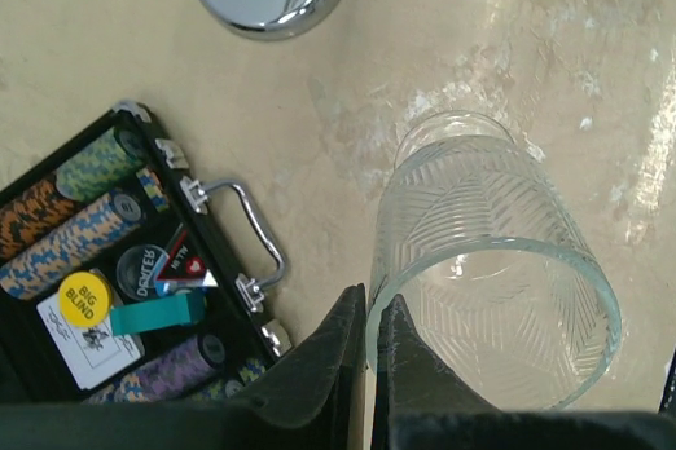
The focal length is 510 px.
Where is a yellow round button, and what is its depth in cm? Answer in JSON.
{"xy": [84, 291], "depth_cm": 44.4}
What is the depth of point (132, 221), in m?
0.433
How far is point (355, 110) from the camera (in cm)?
42.5
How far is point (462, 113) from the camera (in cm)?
41.0
